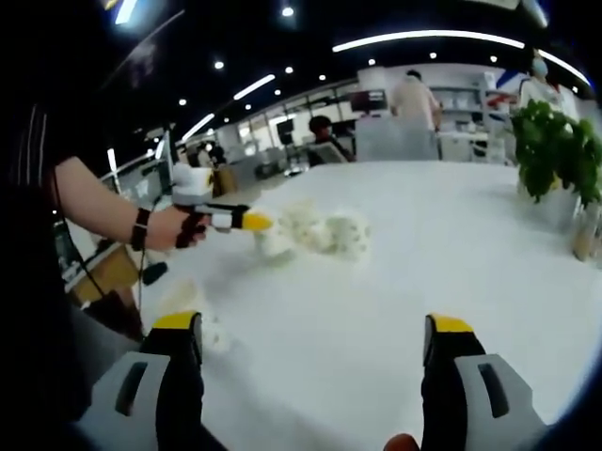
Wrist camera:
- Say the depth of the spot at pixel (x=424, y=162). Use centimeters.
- 86.9 centimeters
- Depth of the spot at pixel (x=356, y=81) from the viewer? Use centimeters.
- 440.3 centimeters
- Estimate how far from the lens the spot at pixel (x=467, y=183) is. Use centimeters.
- 52.6 centimeters
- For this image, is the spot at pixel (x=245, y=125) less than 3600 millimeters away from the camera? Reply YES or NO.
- NO
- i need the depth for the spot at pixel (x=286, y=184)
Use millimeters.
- 1002 millimeters
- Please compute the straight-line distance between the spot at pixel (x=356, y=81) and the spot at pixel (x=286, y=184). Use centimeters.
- 538.3 centimeters
